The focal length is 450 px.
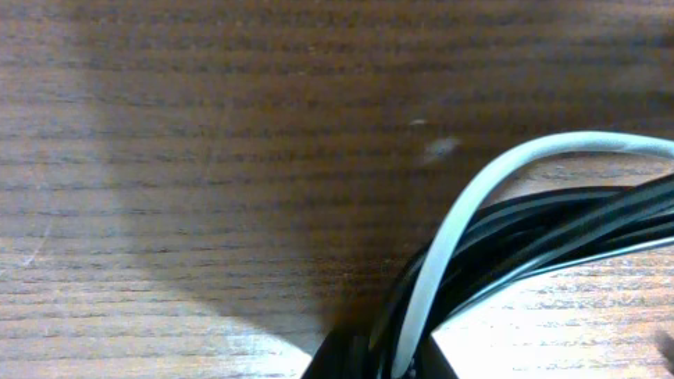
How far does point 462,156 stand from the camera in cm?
7.6

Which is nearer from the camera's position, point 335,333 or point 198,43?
point 198,43

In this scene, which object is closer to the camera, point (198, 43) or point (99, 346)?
point (198, 43)

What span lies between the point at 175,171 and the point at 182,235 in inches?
0.49

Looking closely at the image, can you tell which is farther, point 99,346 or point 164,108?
point 99,346

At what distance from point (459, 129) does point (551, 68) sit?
0.017 meters

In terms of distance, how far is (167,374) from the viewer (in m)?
0.098

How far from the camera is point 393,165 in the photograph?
7.7cm

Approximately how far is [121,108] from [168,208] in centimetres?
1.8

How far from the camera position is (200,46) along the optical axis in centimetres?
6.9

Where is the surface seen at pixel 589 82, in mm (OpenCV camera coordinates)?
(41, -18, 70)

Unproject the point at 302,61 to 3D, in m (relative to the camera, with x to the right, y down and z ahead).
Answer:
(-0.005, -0.019, 0.070)

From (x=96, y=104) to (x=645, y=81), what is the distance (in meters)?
0.088

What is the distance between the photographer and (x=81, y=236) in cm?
8.3

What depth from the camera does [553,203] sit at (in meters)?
0.077

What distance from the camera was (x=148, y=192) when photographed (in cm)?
8.0

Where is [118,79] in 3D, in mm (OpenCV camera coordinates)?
(-33, -16, 71)

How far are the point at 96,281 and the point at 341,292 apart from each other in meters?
0.045

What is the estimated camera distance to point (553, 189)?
0.079 meters

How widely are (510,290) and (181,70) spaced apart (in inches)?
2.83

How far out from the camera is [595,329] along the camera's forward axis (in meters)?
0.093
